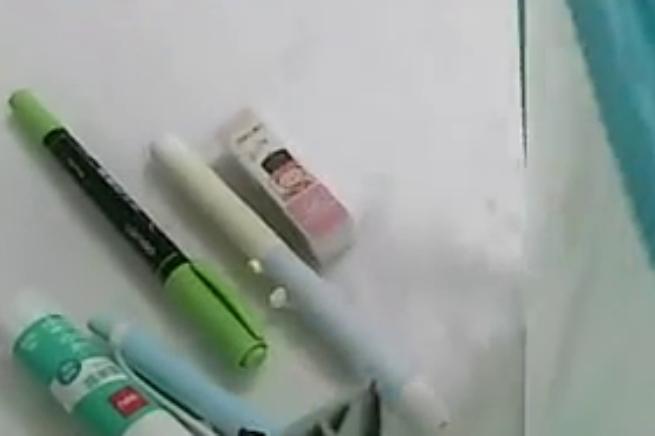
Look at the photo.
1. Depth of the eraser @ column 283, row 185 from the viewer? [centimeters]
31.2 centimeters.
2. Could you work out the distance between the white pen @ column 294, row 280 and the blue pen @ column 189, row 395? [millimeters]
43 millimeters.
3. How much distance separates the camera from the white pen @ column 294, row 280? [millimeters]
304 millimeters.
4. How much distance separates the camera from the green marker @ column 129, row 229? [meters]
0.312 meters.
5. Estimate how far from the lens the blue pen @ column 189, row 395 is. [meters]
0.290 meters.
